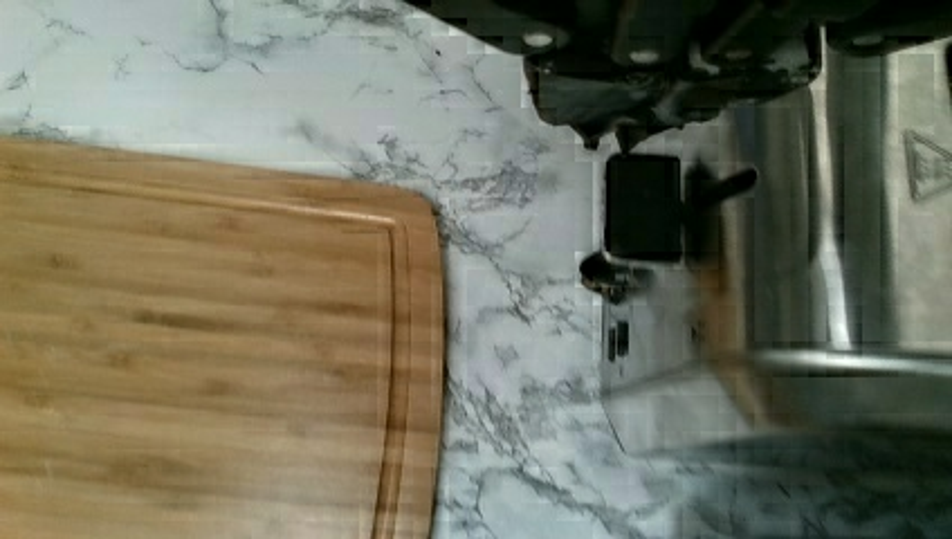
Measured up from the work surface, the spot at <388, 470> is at 1.5 cm.
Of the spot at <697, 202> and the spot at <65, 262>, the spot at <65, 262> is lower.
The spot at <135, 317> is 1.7 cm above the work surface.
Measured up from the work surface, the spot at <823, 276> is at 17.8 cm.
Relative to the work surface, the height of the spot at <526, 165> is 0.0 cm.
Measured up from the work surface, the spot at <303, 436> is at 1.7 cm.
